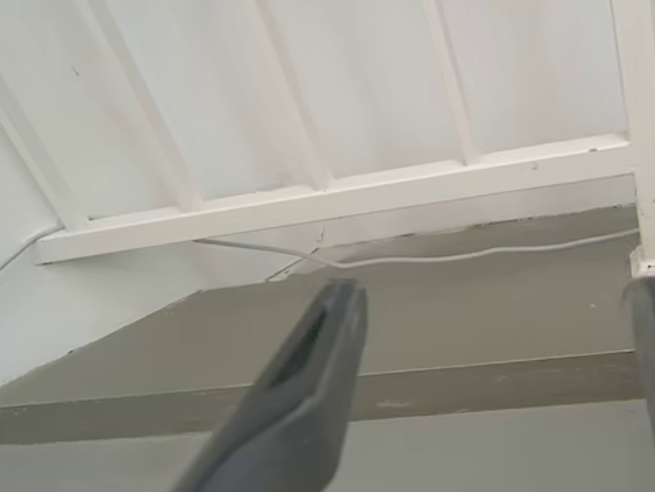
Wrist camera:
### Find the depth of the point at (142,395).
approximately 95.0 cm

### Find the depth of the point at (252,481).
approximately 7.7 cm

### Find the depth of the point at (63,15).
approximately 97.5 cm

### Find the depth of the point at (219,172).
approximately 115.3 cm

